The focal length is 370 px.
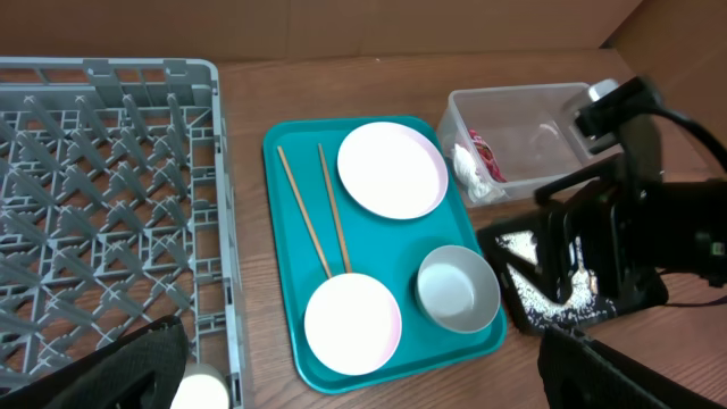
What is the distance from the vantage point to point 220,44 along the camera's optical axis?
61.7 cm

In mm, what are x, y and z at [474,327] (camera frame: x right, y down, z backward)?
(146, 163, -490)

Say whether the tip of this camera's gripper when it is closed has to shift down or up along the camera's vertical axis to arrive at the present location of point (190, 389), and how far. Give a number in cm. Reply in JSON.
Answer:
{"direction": "down", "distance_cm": 12.9}

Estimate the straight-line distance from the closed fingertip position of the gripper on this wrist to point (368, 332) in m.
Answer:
0.391

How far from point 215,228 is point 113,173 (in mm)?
163

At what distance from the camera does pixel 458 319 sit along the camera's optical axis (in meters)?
0.513

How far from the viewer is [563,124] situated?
74.1 cm

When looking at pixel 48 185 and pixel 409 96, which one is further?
pixel 409 96

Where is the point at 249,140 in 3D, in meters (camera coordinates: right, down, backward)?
(-0.183, -0.104, -0.586)

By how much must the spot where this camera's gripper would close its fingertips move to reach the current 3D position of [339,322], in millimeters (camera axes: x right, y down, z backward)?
(-31, 114, -373)

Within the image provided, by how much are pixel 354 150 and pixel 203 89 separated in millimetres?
245

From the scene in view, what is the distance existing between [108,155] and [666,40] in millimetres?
1142

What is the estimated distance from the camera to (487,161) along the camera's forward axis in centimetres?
62.6

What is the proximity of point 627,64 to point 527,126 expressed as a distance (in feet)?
1.415

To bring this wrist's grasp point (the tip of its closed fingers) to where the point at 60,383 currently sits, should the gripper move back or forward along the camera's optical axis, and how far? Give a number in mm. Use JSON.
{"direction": "back", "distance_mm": 35}

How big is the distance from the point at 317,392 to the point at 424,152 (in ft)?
1.324

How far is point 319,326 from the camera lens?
449 mm

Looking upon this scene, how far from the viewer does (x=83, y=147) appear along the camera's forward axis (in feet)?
1.554

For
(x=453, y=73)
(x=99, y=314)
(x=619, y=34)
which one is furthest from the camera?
(x=619, y=34)

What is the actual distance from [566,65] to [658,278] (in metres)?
0.530

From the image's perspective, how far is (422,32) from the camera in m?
0.721

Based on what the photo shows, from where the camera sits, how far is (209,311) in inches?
17.92

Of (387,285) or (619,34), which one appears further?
(619,34)

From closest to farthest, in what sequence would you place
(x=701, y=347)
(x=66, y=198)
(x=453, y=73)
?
(x=66, y=198)
(x=701, y=347)
(x=453, y=73)

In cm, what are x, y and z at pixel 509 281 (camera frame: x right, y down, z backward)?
(21.3, 11.1, -54.2)

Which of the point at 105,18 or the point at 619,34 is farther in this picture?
the point at 619,34

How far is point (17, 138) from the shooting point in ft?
1.444
